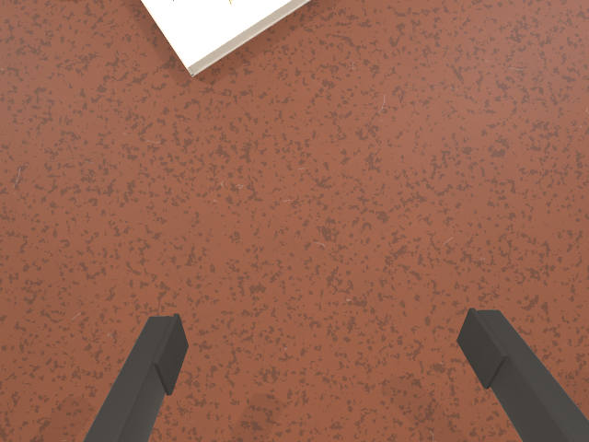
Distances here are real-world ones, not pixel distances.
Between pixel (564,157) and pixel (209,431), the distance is 29.0 centimeters.
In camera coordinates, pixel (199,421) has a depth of 18.6 centimeters.
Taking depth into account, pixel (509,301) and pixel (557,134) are 11.4 centimeters apart.
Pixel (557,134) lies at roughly 19.3 centimeters from the camera.
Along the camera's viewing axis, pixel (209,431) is 18.6 centimeters out.
